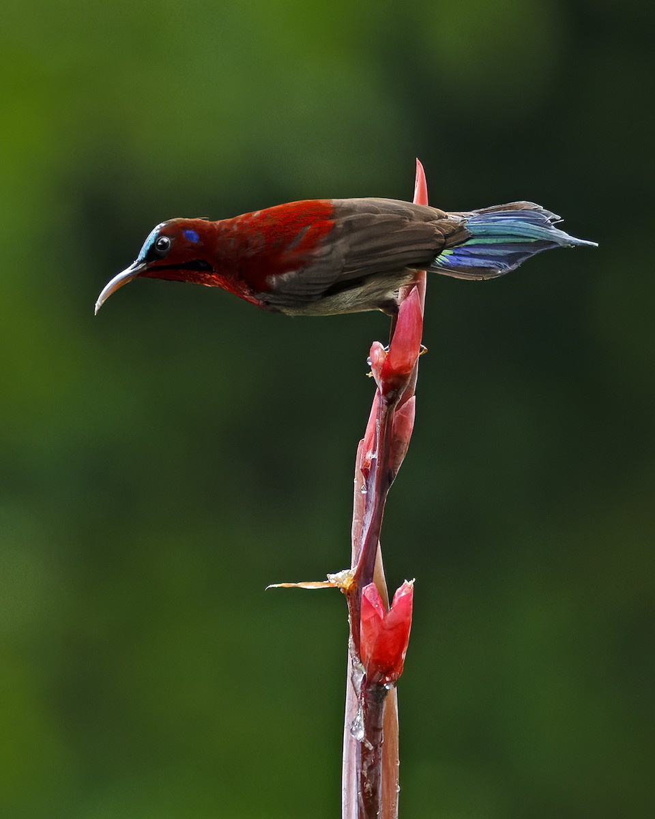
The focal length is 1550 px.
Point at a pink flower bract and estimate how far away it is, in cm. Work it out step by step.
Pixel: (385, 632)
Opposite edges: (380, 682), (405, 581)
Apparent size = √((405 - 380)² + (682 - 581)²) = 104 px
Physical size ≈ 2.3 cm
Distance = focal length × physical size / apparent size = 1550 × 2.3 / 104 = 34.3 cm
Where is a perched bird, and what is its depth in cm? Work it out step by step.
Pixel: (341, 252)
Opposite edges: (104, 289), (591, 244)
Apparent size = √((591 - 104)² + (289 - 244)²) = 489 px
Physical size ≈ 12.9 cm
Distance = focal length × physical size / apparent size = 1550 × 12.9 / 489 = 40.9 cm
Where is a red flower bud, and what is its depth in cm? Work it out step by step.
Pixel: (400, 348)
Opposite edges: (383, 394), (417, 291)
Apparent size = √((417 - 383)² + (394 - 291)²) = 108 px
Physical size ≈ 2.4 cm
Distance = focal length × physical size / apparent size = 1550 × 2.4 / 108 = 34.4 cm
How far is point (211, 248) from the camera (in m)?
0.41
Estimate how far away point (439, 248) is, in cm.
40.7
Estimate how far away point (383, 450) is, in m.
0.34
